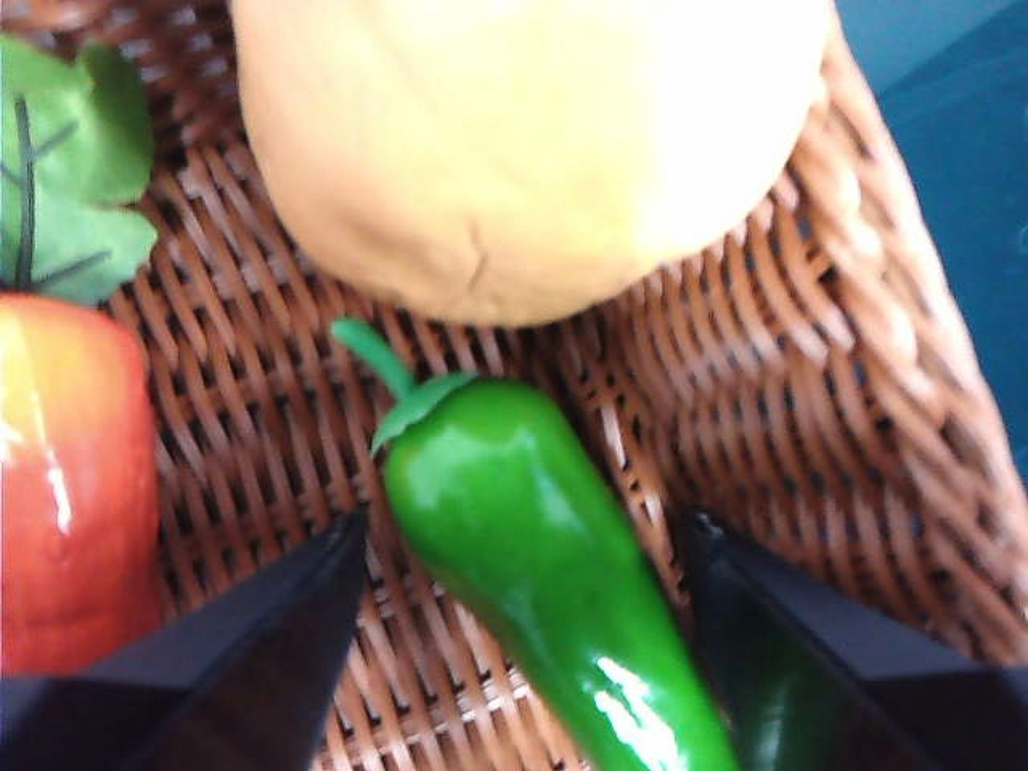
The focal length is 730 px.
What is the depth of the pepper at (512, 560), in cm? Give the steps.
Actual span ≈ 3.1 cm
Opposite edges: (455, 596), (614, 497)
Span in the image = √((614 - 455)² + (596 - 497)²) = 187 px
Depth = focal length · actual span / span in the image = 730 · 3.1 / 187 = 12.1 cm
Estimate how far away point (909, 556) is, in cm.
10.6
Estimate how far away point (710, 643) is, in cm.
11.7
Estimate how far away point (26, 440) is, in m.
0.10
